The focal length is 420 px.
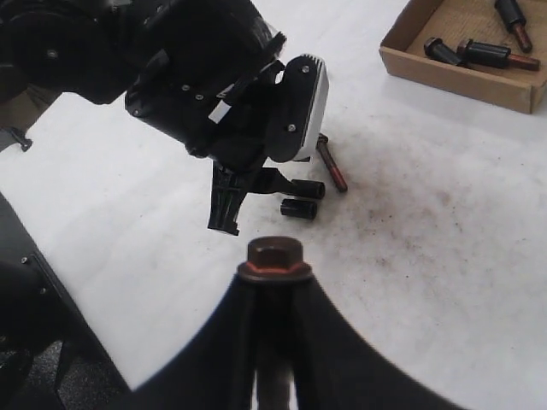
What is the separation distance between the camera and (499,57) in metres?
0.400

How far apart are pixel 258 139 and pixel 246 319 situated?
243 mm

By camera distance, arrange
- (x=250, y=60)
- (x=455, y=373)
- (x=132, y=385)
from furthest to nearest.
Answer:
(x=132, y=385) > (x=455, y=373) > (x=250, y=60)

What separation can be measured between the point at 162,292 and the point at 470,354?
1.007ft

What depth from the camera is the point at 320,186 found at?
42.3 cm

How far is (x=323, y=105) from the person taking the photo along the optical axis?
0.300 meters

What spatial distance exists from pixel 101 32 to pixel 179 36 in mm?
44

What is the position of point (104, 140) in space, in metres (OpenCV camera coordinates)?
(-0.256, -0.070, 0.644)

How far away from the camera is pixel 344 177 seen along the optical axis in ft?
1.420

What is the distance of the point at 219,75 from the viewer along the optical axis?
0.265 m

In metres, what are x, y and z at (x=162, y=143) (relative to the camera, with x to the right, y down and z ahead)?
(-0.152, -0.059, 0.581)

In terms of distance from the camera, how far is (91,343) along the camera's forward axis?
0.471 metres

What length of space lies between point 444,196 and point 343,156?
111mm

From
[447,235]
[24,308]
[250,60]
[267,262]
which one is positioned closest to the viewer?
[267,262]

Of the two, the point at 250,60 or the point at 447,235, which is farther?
the point at 447,235

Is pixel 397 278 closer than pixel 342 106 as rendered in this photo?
Yes

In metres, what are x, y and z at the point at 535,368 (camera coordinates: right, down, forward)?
(0.183, 0.127, 0.296)

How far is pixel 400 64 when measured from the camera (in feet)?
1.429

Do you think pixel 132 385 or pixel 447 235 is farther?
pixel 132 385

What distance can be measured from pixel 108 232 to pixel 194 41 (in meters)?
0.369

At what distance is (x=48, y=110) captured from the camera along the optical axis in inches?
29.87

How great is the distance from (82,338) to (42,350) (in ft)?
0.201

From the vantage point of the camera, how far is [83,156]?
0.648 m
